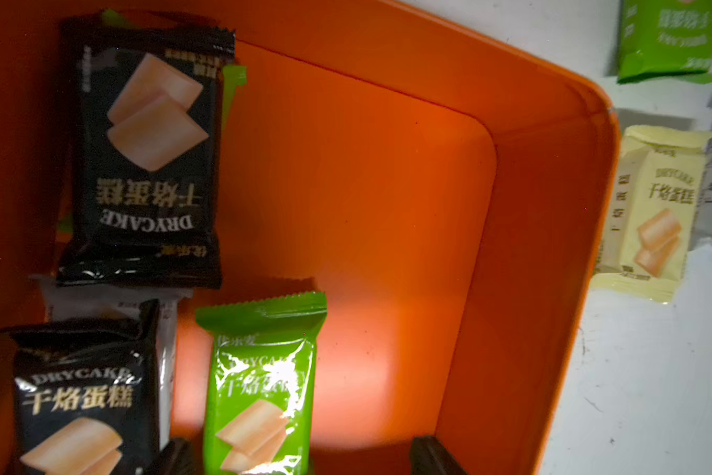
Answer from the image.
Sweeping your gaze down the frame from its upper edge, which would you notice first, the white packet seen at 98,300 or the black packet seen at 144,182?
the black packet
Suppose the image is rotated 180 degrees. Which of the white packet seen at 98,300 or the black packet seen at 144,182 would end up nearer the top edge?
the white packet
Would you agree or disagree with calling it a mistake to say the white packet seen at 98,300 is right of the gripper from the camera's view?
agree
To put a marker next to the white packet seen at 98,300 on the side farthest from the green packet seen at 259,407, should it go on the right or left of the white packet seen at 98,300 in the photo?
left
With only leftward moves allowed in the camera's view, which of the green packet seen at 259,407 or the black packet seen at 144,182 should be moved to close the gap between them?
the green packet
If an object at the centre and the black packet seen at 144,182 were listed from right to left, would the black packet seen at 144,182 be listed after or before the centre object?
after
